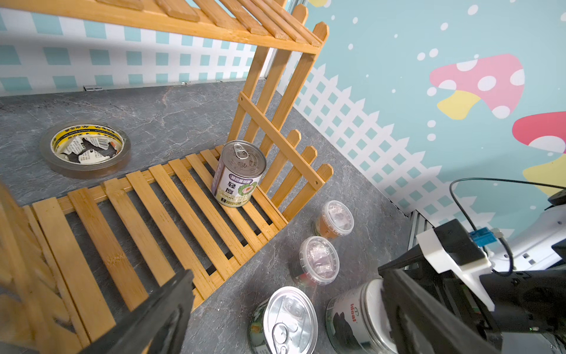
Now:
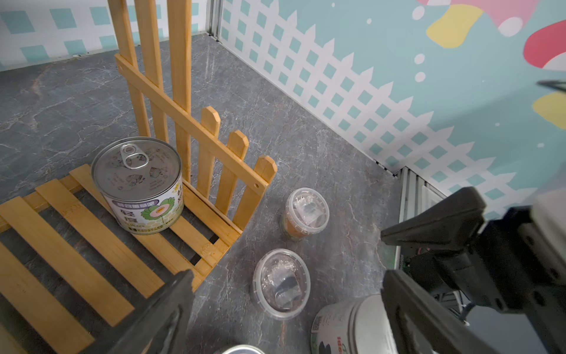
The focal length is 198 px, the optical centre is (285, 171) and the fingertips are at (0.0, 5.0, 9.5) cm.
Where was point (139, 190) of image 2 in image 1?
[244, 171]
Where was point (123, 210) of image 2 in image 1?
[230, 182]
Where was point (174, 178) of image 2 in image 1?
[262, 169]
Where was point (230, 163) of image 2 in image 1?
[300, 165]
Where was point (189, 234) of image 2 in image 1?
[254, 214]
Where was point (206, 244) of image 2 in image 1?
[264, 224]
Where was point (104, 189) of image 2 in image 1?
[226, 166]
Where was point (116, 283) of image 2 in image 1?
[210, 230]
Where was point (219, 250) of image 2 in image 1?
[273, 231]
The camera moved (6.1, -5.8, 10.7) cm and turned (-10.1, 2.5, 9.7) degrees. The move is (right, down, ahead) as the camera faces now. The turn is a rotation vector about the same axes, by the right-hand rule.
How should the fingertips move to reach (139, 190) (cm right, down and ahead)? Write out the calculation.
Same point in image 1: (244, 171)
Lens distortion: small
Without the rotation = (244, 171) rotated by (10.1, -2.5, -9.7) degrees = (232, 144)
Disparity in x = 232 - 139 = 93 px
Pixels from centre = 232 - 285 = -53 px
Depth = (focal length * move right - pixels from centre * move ahead) / disparity = (198 * 6.1 - (-53) * 10.7) / 93 = (1207.8 - (-567.1)) / 93 = 1774.9 / 93 = 19.1 cm
Right of the camera: about -14.2 cm
Down from the camera: about 1.7 cm
From the fingertips = (right, down, depth) - fingertips = (-14.2, 1.7, 19.1) - (0.0, 5.0, 9.5) = (-14.2, -3.3, 9.6) cm
Between the fingers? no
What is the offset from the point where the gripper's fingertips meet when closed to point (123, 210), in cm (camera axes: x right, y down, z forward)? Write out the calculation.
Same point in image 1: (230, 182)
Lens distortion: small
Without the rotation = (230, 182) rotated by (10.1, -2.5, -9.7) degrees = (220, 157)
Disparity in x = 220 - 123 = 97 px
Pixels from centre = 220 - 285 = -65 px
Depth = (focal length * move right - pixels from centre * move ahead) / disparity = (198 * 6.1 - (-65) * 10.7) / 97 = (1207.8 - (-695.5)) / 97 = 1903.3 / 97 = 19.6 cm
Right of the camera: about -16.1 cm
Down from the camera: about 3.6 cm
From the fingertips = (right, down, depth) - fingertips = (-16.1, 3.6, 19.6) - (0.0, 5.0, 9.5) = (-16.1, -1.4, 10.1) cm
Between the fingers? no
